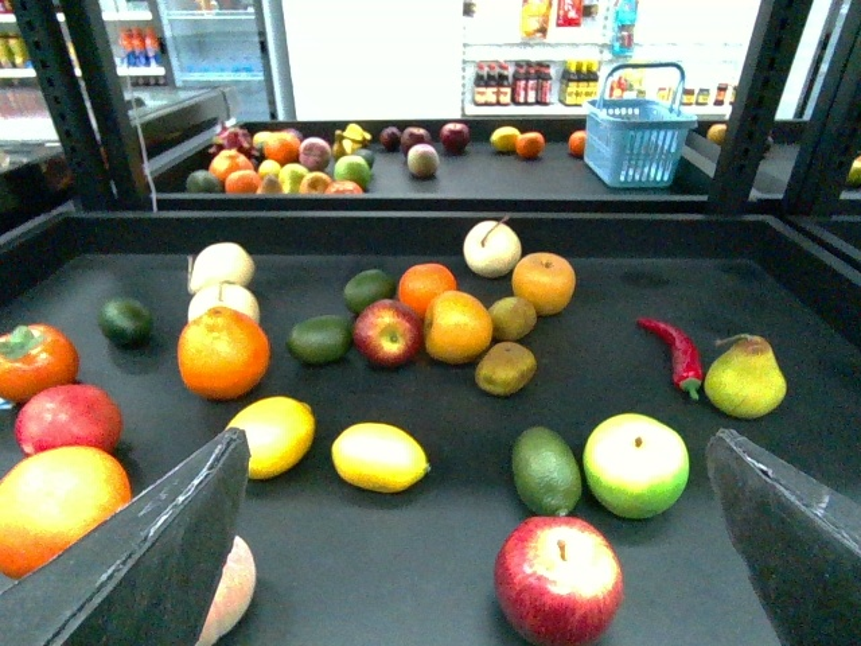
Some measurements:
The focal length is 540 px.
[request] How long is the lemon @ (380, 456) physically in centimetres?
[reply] It's 8.6 cm long.
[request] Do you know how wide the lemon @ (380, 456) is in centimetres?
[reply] About 6.1 cm, judging by the image.
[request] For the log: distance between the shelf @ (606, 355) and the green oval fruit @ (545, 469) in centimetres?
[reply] I get 27.9 cm.
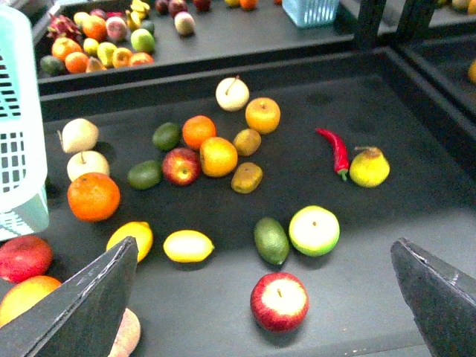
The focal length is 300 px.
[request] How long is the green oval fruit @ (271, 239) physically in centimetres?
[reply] It's 8.8 cm long.
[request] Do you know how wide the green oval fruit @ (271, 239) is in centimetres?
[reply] About 5.5 cm, judging by the image.
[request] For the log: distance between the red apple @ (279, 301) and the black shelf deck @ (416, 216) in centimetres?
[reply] I get 33.9 cm.
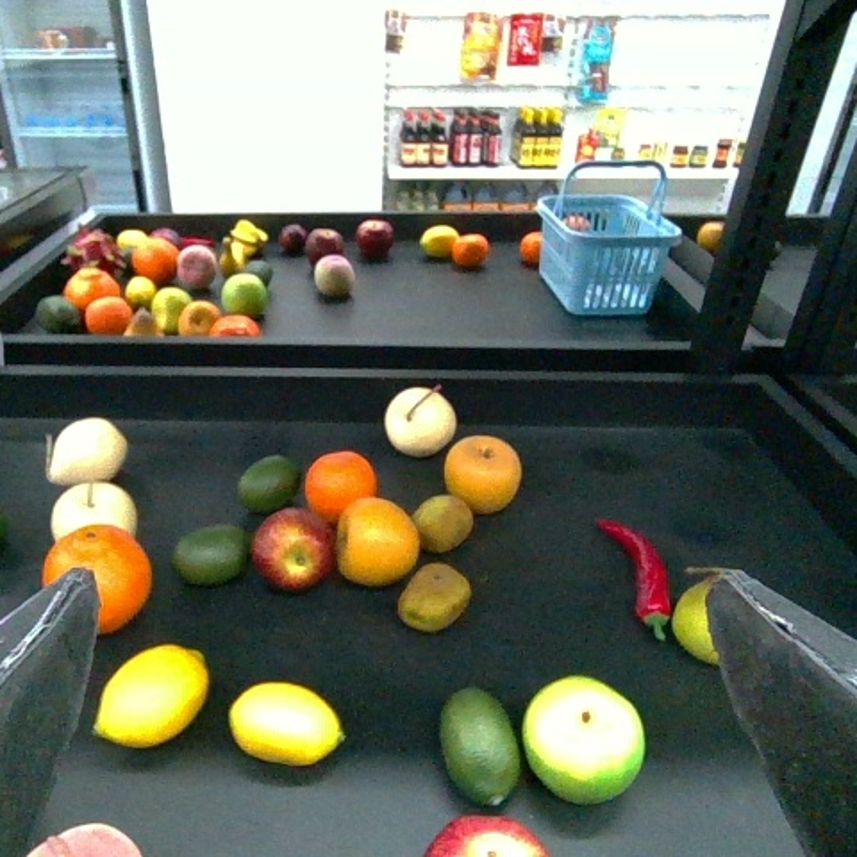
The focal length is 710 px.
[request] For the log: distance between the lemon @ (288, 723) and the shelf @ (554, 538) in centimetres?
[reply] I get 37.2 cm.
